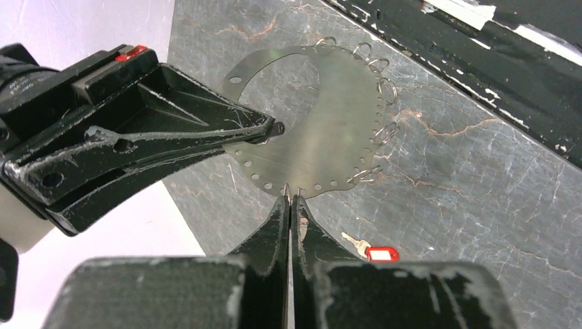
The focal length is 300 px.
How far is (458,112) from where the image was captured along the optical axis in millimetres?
307

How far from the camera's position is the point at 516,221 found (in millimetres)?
289

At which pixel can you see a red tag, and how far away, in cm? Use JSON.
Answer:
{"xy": [374, 251], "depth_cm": 41.2}

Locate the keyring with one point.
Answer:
[322, 130]

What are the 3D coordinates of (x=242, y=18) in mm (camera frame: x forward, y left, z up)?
(519, 94, 259)

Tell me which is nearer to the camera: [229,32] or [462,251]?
[462,251]

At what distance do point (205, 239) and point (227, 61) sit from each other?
0.481 m

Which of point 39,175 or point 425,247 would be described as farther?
point 425,247

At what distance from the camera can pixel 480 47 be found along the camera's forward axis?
0.281 meters

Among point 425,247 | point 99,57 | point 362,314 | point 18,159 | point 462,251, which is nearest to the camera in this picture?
point 362,314

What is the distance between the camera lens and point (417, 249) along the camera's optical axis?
370 mm

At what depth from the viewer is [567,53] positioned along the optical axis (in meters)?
0.239

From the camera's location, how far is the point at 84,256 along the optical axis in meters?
0.738

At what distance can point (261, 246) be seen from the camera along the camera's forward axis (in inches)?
3.38

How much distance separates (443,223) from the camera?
0.341 m

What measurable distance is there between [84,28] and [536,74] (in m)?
0.801

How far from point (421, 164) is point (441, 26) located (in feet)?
0.488

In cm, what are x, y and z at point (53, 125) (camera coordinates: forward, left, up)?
(14.3, 11.7, 2.0)

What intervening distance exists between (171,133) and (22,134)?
0.214 ft
